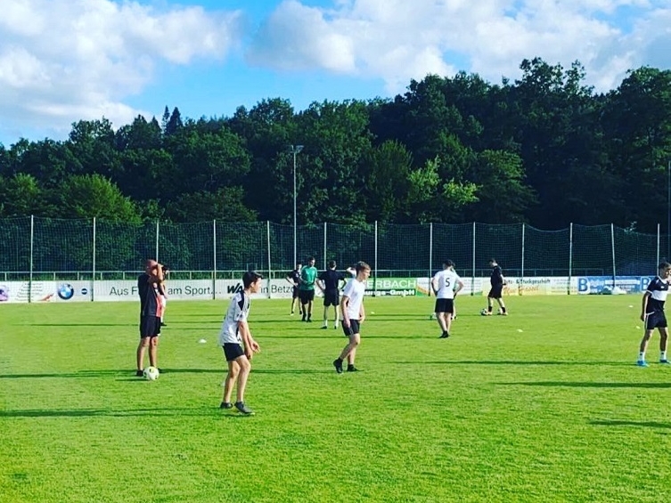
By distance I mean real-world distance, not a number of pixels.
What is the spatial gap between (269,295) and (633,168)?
154 feet

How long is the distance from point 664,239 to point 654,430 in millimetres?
45586

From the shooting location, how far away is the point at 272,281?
42.6 m

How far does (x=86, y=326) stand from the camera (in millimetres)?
24094

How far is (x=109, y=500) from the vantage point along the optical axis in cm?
678

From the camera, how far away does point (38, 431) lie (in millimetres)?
9359

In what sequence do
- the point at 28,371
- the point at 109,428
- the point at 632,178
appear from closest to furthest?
the point at 109,428 < the point at 28,371 < the point at 632,178

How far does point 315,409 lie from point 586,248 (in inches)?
1670

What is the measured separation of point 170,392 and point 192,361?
372 centimetres

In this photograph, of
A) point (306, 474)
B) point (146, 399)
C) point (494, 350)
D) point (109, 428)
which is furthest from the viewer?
point (494, 350)

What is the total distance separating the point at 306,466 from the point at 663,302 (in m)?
9.47

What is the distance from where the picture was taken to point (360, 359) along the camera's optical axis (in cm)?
1580

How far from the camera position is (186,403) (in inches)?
433

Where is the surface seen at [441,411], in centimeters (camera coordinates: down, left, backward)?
(200, -132, -1038)

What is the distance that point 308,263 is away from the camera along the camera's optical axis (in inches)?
987

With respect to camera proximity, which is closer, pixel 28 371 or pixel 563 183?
pixel 28 371

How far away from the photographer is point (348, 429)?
9.35m

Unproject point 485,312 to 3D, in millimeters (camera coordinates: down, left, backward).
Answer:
(2105, -5126, -28500)

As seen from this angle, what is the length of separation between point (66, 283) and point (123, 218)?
31.3 metres

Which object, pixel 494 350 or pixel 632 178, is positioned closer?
pixel 494 350

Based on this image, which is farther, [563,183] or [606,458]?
[563,183]

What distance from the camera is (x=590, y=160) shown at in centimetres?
7944

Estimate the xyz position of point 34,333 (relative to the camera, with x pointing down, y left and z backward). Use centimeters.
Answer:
(213, 783, -2164)
